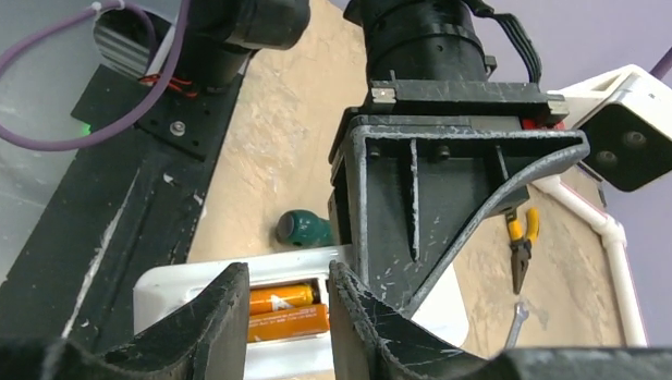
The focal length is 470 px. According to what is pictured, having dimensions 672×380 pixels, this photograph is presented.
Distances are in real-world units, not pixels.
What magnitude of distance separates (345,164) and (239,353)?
0.352 feet

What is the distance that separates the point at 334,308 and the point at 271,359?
0.236 ft

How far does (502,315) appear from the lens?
0.568 m

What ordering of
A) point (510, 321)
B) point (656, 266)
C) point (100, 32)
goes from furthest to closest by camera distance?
point (656, 266) > point (510, 321) > point (100, 32)

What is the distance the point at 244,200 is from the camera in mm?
424

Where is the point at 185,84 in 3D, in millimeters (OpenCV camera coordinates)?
(-141, -99, 433)

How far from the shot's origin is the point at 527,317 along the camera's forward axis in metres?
0.595

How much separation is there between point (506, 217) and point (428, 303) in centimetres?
51.8

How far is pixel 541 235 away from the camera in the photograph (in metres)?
0.710

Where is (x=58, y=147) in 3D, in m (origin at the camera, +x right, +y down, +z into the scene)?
(-0.187, -0.029, 0.303)

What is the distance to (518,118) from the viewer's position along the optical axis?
0.700 feet

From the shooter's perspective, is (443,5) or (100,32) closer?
(443,5)

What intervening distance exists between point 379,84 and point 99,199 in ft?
0.830

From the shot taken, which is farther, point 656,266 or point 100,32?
point 656,266

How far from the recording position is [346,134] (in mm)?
195

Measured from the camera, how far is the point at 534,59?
0.218m

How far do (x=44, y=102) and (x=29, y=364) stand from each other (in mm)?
390

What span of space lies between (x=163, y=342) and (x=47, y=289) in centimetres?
27.2

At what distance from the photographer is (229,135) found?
0.448 m

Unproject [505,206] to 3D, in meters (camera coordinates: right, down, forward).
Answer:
(0.087, 0.008, 0.251)

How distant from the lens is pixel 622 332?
2.338ft

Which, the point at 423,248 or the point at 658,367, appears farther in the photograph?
the point at 423,248

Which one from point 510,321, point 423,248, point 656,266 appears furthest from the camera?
point 656,266
